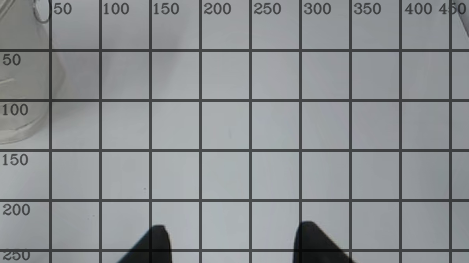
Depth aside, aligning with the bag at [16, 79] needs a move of 0.199 m left and 0.004 m up.
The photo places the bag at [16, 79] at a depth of 0.365 m.
